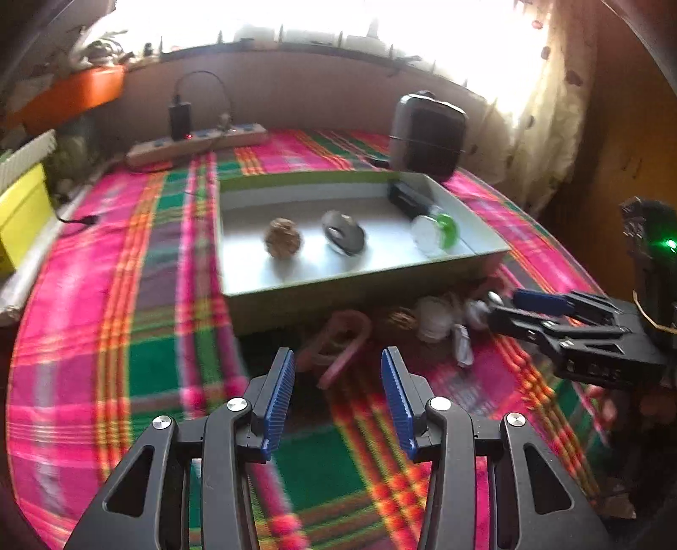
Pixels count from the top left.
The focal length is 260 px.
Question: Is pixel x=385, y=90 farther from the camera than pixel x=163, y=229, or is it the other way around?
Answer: Pixel x=385, y=90.

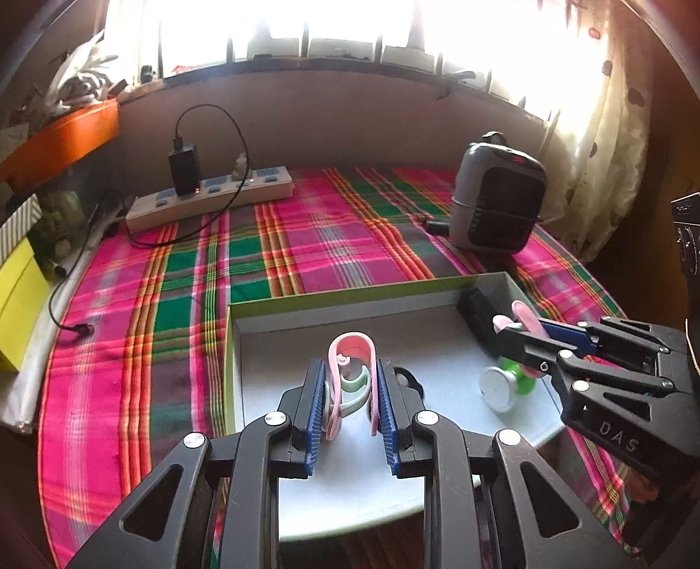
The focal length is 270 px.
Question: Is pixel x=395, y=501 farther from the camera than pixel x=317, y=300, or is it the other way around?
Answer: Pixel x=317, y=300.

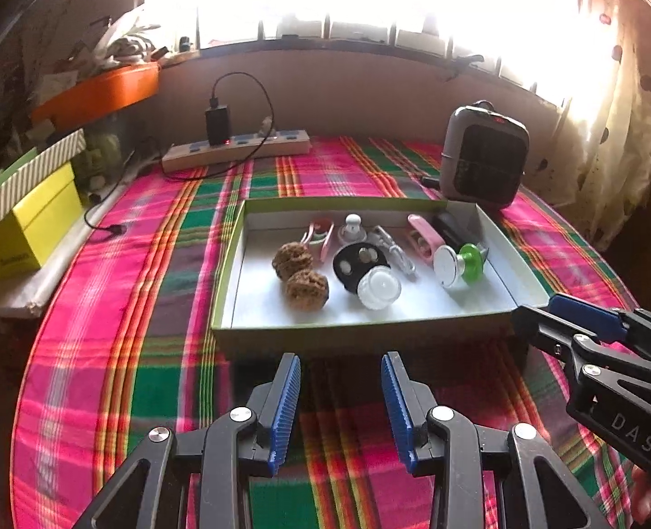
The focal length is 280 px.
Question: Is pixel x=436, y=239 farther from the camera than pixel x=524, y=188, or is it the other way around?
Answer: Pixel x=524, y=188.

